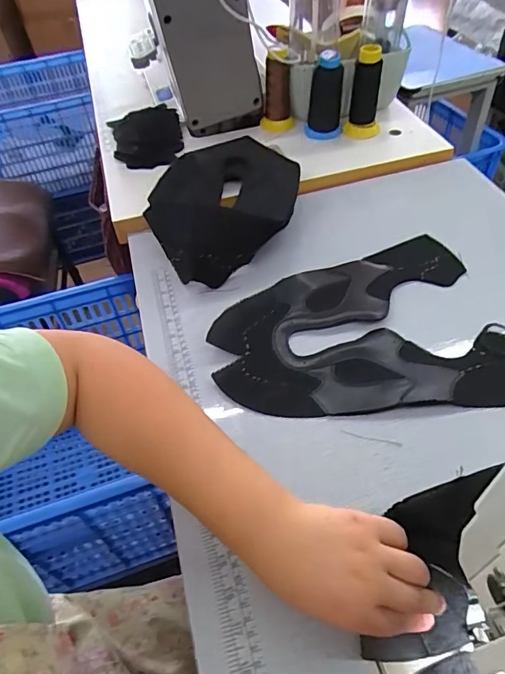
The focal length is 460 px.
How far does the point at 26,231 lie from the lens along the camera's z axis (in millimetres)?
1136

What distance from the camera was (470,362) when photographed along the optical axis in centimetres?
48.5

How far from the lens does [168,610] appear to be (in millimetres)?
512

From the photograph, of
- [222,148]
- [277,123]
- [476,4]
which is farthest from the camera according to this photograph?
[476,4]

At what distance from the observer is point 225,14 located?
0.666 meters

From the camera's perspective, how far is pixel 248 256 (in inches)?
22.76

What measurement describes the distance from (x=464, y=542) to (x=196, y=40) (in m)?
0.791

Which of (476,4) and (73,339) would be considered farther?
(476,4)

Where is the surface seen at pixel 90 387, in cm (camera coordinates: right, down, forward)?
(-12.6, 3.9, 35.7)

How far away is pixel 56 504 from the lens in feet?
1.837

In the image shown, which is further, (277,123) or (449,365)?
(277,123)

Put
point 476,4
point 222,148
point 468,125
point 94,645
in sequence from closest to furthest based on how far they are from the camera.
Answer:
point 94,645 < point 222,148 < point 468,125 < point 476,4

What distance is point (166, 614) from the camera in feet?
1.669

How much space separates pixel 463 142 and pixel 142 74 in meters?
0.755

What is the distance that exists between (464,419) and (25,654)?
1.295 ft

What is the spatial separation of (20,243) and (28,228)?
9.3cm

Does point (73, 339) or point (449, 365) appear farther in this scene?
point (449, 365)

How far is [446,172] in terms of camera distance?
72.1cm

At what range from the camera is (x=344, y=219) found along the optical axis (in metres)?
0.726

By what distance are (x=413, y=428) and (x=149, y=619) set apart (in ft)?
1.169

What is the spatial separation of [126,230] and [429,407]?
0.474m

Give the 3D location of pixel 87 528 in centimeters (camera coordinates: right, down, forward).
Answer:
(-23.5, 27.3, 64.9)

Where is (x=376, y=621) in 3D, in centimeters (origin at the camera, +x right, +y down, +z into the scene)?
(8.2, 18.8, 30.4)
